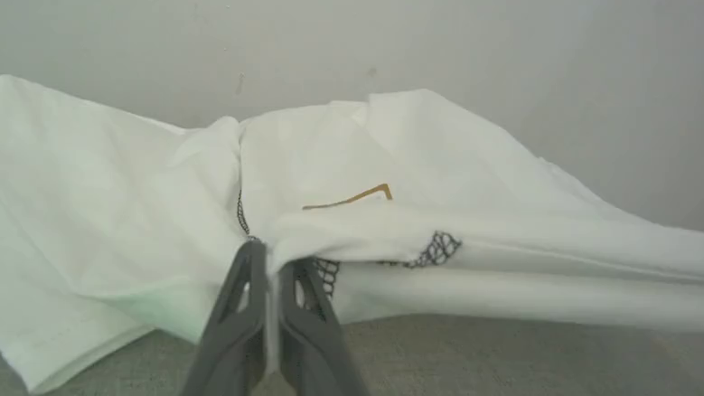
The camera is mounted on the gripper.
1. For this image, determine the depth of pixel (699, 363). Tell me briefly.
By my estimate, pixel (699, 363) is 31.7 cm from the camera.
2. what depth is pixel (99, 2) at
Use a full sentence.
From where the picture was taken, pixel (99, 2) is about 33.8 cm away.
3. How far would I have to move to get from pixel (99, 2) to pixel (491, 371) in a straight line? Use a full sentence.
The direct distance between pixel (99, 2) and pixel (491, 371) works out to 38.3 cm.
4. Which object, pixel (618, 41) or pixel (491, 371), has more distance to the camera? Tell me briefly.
For pixel (618, 41) versus pixel (491, 371), the deeper object is pixel (618, 41).
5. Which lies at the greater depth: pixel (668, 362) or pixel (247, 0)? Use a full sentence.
Between pixel (668, 362) and pixel (247, 0), the more distant from the lens is pixel (247, 0).
